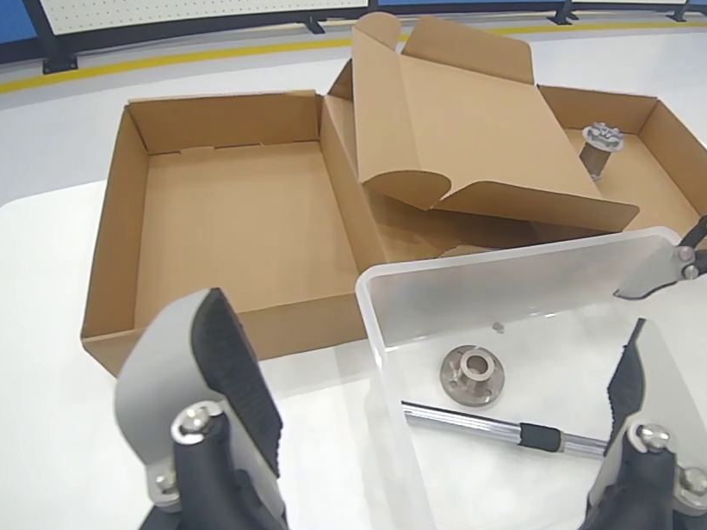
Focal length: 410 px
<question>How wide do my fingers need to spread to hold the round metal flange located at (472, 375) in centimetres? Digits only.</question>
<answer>5.6</answer>
